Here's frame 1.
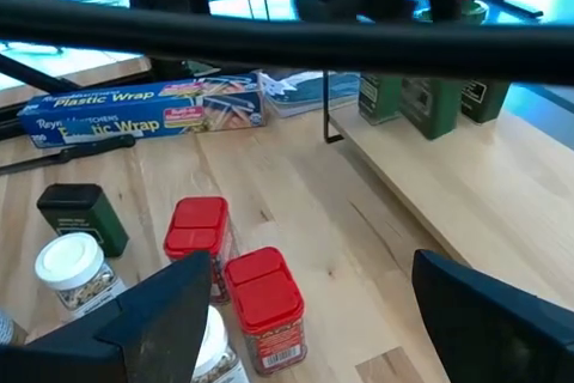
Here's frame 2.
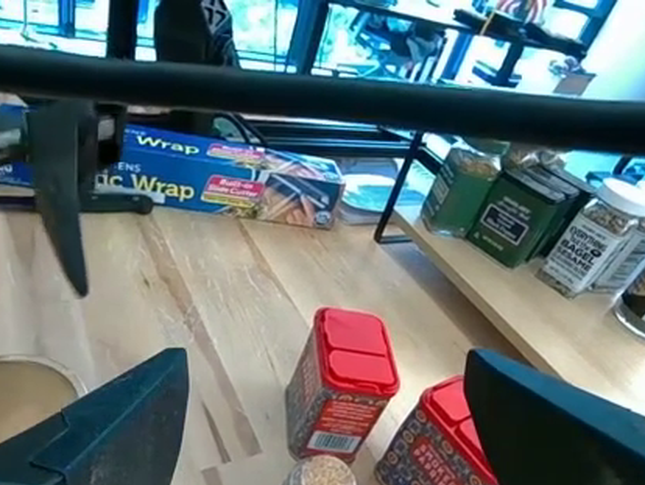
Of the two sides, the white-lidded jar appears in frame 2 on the right.
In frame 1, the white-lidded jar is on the left.
